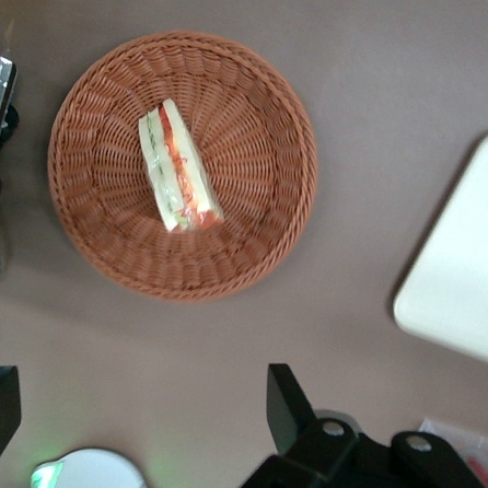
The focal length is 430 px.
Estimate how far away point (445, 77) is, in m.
0.470
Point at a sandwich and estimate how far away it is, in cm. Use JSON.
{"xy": [176, 170], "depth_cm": 41.8}
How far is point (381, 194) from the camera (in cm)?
50.9
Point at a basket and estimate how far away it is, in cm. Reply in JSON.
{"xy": [260, 128], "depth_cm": 48.3}
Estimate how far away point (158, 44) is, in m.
0.426
